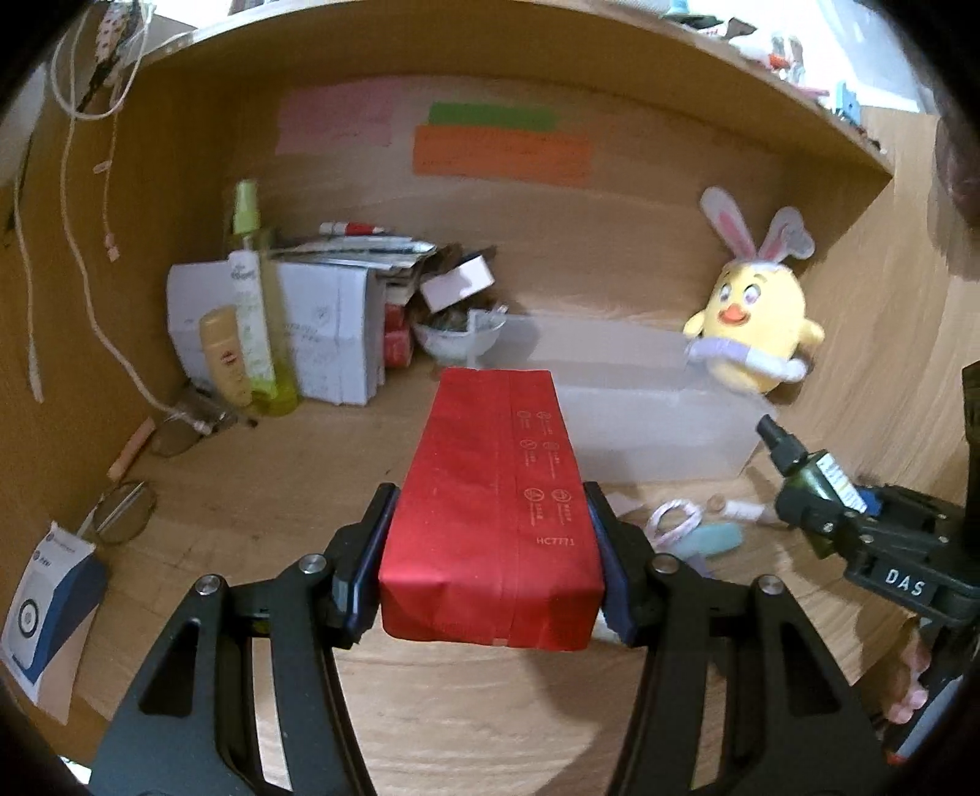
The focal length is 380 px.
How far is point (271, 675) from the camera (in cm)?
13.2
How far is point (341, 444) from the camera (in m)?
0.301
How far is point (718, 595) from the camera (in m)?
0.065
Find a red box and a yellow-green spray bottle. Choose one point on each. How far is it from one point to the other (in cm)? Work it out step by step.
Red box: at (491, 554), depth ≈ 8.4 cm
Yellow-green spray bottle: at (253, 272), depth ≈ 25.2 cm
Offset in the image plane ≈ 23.9 cm
Depth offset = 25.2 − 8.4 = 16.8 cm
Total distance = √(offset in the image plane² + depth offset²) = √(23.9² + 16.8²) = 29.2 cm
